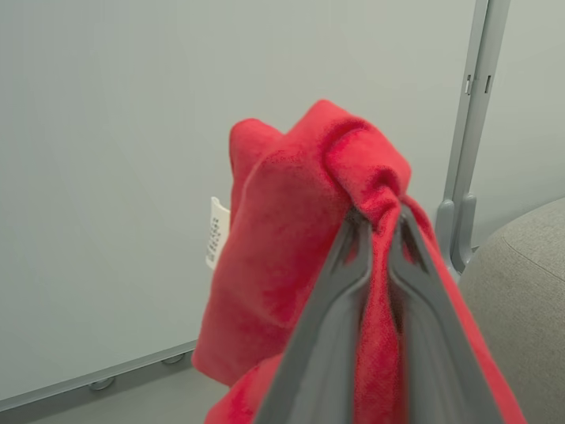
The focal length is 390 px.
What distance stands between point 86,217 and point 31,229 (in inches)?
2.28

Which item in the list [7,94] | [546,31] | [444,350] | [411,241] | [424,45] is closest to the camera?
[444,350]

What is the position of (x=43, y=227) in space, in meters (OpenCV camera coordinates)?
(-0.279, 0.017, 0.521)

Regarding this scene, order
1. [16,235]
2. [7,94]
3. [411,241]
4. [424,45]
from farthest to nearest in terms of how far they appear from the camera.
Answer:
[424,45], [16,235], [7,94], [411,241]

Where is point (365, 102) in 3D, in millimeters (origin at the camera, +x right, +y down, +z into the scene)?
(131, -174, 596)

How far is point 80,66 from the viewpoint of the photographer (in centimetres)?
45.7

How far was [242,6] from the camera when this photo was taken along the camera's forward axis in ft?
1.57

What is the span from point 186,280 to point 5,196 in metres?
0.24

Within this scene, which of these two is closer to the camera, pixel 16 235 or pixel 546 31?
pixel 16 235

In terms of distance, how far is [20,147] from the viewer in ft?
1.56

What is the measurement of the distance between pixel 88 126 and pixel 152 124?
0.217 feet

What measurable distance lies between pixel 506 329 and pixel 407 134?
1.179 feet

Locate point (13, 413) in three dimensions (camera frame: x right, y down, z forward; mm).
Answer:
(-408, 309, 680)

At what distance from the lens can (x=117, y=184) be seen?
0.53 meters

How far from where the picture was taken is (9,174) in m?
0.48

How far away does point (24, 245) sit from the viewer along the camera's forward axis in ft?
1.72

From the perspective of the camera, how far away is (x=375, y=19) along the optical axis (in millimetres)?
540

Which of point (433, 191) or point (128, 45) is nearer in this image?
point (128, 45)

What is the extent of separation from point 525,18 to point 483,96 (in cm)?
16.0

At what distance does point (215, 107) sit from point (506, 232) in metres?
0.43

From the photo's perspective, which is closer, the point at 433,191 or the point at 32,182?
the point at 32,182

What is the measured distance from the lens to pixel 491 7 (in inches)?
23.67

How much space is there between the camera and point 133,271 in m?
0.59
